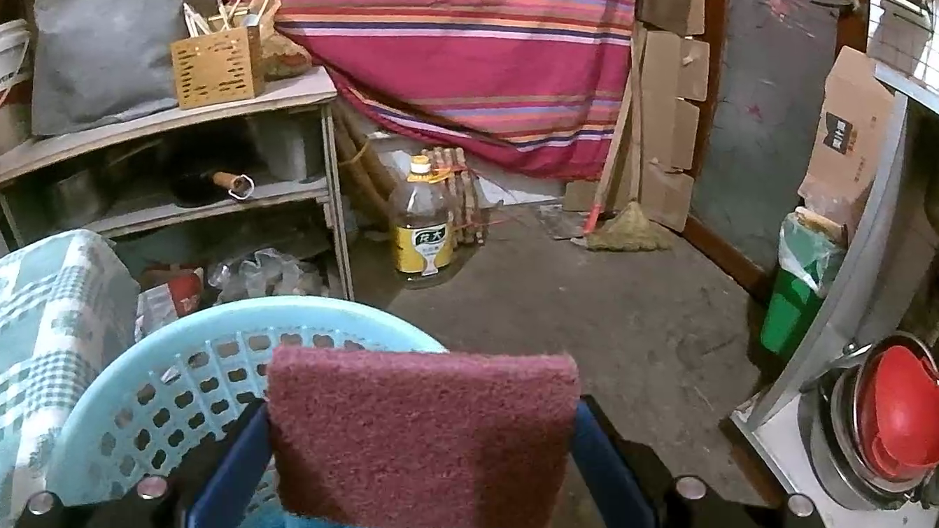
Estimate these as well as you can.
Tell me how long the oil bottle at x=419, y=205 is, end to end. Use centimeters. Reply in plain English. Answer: Taking its longest dimension, the oil bottle at x=419, y=205 measures about 31.3cm.
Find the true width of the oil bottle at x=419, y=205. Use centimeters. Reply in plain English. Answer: The estimated width of the oil bottle at x=419, y=205 is 15.0cm.
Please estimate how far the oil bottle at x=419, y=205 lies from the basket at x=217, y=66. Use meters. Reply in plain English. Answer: The actual distance between the oil bottle at x=419, y=205 and the basket at x=217, y=66 is close to 0.574m.
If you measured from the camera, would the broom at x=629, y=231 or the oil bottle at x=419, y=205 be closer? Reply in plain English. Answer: Weighing the broom at x=629, y=231 against the oil bottle at x=419, y=205 for camera distance, the nearer is the oil bottle.
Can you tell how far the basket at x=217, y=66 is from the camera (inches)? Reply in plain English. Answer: From the viewpoint of this photo, the basket at x=217, y=66 is 24.1in away.
